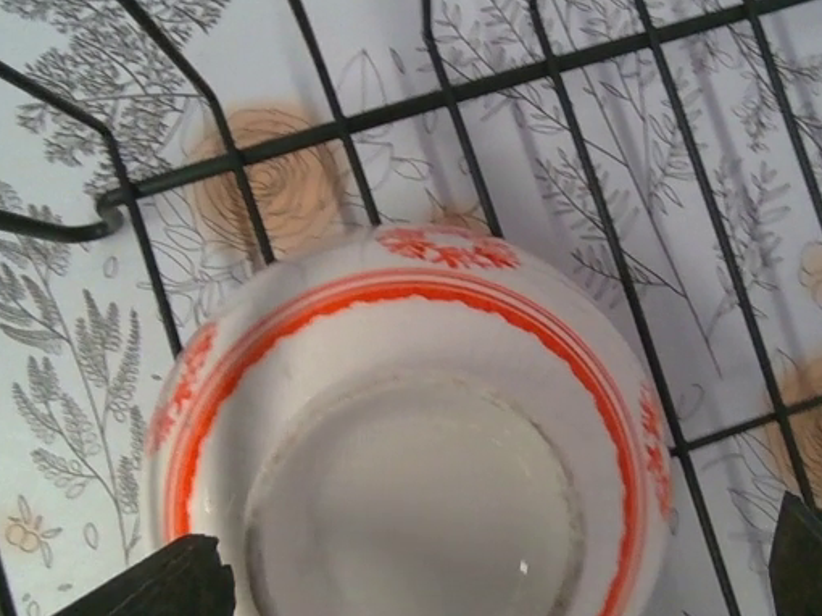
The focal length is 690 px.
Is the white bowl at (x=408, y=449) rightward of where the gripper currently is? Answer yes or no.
No
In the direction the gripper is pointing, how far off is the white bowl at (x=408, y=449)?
Still 12 mm.
